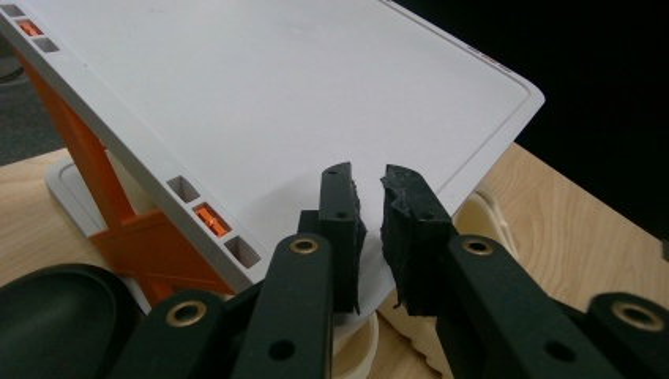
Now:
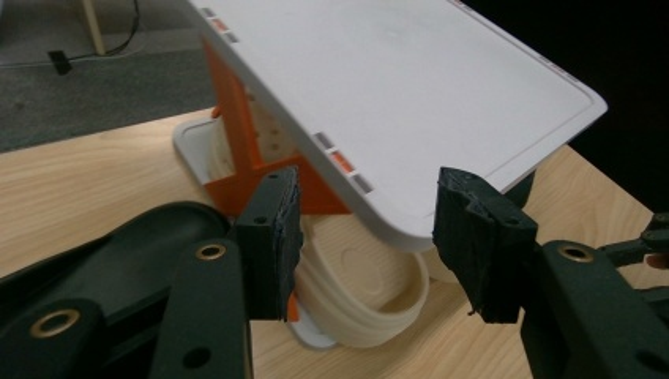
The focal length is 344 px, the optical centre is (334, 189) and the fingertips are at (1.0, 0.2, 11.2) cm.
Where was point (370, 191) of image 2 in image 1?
[255, 263]
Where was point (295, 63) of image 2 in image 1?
[153, 77]
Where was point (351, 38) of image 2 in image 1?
[239, 39]
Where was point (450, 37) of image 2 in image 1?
[366, 29]
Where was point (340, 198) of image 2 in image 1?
[216, 271]
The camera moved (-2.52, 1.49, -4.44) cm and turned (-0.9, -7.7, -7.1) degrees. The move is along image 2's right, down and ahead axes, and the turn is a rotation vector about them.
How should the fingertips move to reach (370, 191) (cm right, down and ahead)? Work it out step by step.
Same point in image 1: (255, 263)
Lens distortion: small
Corrected for the turn = (255, 263) rotated by (0.9, 7.7, 7.1) degrees = (295, 249)
Parallax in x = 295 - 370 = -75 px
Pixels from centre = 295 - 334 = -39 px
Depth = (focal length * move right - pixels from centre * move ahead) / parallax = (344 * (-2.52) - (-39) * (-4.44)) / (-75) = (-866.88 - 173.16) / (-75) = -1040.04 / (-75) = 13.9 cm
Right of the camera = (x - centre x) * depth / focal length = (370 - 334) * 13.9 / 344 = 1.5 cm
Down from the camera = (y - centre y) * depth / focal length = (191 - 189) * 13.9 / 344 = 0.1 cm
From the fingertips = (right, down, depth) - fingertips = (1.5, 0.1, 13.9) - (1.0, 0.2, 11.2) = (0.5, -0.1, 2.7) cm
Would closing now pinch that exact spot? no
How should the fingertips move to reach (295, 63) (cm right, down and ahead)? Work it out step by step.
Same point in image 1: (153, 77)
Lens distortion: small
Corrected for the turn = (153, 77) rotated by (0.9, 7.7, 7.1) degrees = (222, 60)
Parallax in x = 222 - 295 = -73 px
Pixels from centre = 222 - 334 = -112 px
Depth = (focal length * move right - pixels from centre * move ahead) / parallax = (344 * (-2.52) - (-112) * (-4.44)) / (-73) = (-866.88 - 497.28) / (-73) = -1364.16 / (-73) = 18.7 cm
Right of the camera = (x - centre x) * depth / focal length = (295 - 334) * 18.7 / 344 = -2.1 cm
Down from the camera = (y - centre y) * depth / focal length = (63 - 189) * 18.7 / 344 = -6.8 cm
From the fingertips = (right, down, depth) - fingertips = (-2.1, -6.8, 18.7) - (1.0, 0.2, 11.2) = (-3.1, -7.0, 7.5) cm
Would closing now pinch that exact spot? no
